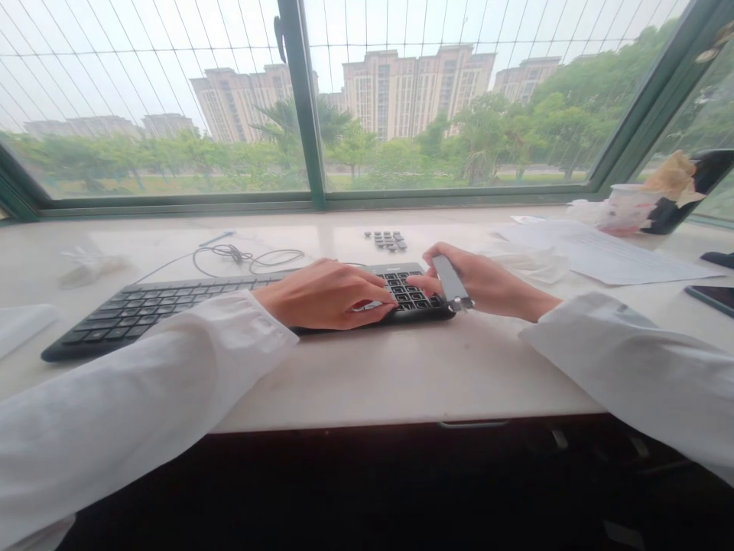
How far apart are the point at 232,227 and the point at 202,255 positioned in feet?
0.62

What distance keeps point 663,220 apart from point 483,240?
41.0 cm

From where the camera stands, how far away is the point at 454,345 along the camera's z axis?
9.50 inches

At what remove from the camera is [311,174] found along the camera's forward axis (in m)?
0.67

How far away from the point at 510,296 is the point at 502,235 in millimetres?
388

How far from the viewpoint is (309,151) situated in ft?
2.06

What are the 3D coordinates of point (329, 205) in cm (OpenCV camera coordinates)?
(-12.2, -29.8, 76.0)

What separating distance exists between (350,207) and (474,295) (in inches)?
25.54

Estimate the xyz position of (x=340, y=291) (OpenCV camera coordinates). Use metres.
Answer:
(-0.023, 0.018, 0.210)

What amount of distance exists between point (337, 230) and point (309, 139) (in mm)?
324

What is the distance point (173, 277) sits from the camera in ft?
1.17

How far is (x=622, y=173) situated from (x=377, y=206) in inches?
30.98

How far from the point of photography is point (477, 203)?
837 mm

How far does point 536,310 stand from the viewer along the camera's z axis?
20.7cm

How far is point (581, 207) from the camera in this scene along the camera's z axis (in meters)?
0.63

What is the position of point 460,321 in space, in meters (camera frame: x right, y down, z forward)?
(0.107, 0.069, 0.272)

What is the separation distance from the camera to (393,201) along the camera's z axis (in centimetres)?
78.7

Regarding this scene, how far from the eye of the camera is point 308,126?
1.935 ft
